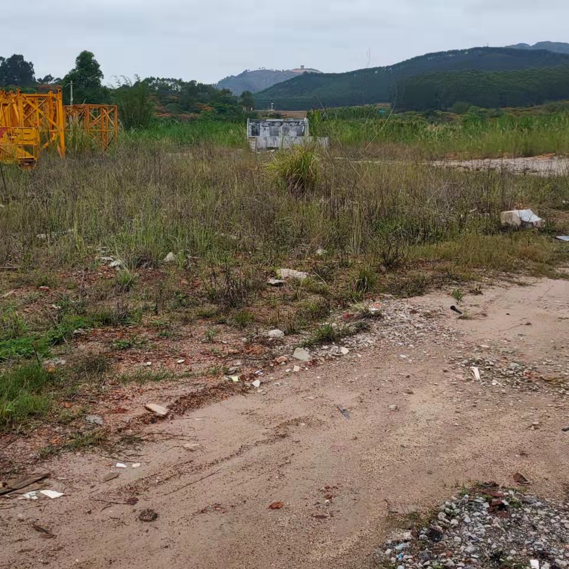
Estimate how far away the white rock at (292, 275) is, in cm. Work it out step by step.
Opposite edges: (276, 273), (308, 276)
Actual size ≈ 28.3 cm
Apparent size = √((308 − 276)² + (276 − 273)²) = 32 px
Focal length ≈ 620 px
Depth = focal length × actual size ÷ apparent size = 620 × 28.3 ÷ 32 = 548.3 cm
